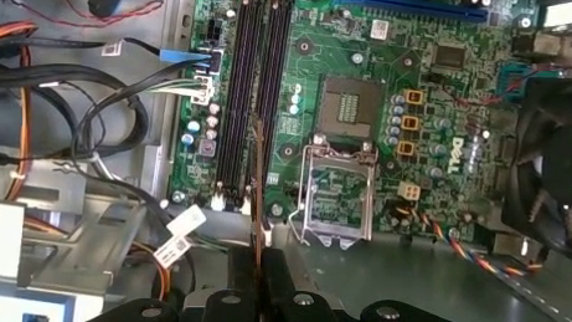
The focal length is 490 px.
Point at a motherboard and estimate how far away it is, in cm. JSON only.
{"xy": [362, 5], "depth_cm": 34.2}
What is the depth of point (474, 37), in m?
0.348
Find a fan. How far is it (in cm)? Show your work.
Position in the image: (561, 202)
Opposite edges: (560, 80), (560, 250)
Size in the image = 250 - 80 = 170 px
Actual size ~ 9.3 cm
Distance = focal length * actual size / size in the image = 490 * 9.3 / 170 = 26.8 cm
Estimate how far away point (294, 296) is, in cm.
11.1
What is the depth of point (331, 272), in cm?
28.7
